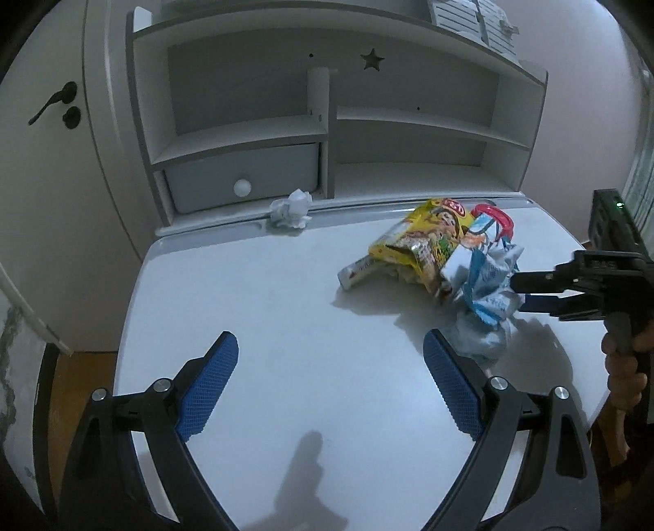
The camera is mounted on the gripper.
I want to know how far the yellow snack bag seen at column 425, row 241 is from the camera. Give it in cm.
It's roughly 20.7 centimeters from the lens.
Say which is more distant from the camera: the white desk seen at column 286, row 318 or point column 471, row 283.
The white desk seen at column 286, row 318, it's more distant.
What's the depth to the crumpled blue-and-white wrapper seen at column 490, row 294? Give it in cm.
Maybe 18.8 centimeters.
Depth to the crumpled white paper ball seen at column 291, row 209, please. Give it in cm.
29.7 centimeters from the camera.
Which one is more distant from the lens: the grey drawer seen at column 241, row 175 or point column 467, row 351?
The grey drawer seen at column 241, row 175.
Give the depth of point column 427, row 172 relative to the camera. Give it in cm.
That's 49.0 centimeters.
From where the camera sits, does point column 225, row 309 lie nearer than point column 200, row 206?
yes
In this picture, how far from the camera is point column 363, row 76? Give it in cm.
Somewhere near 37.0 centimeters.
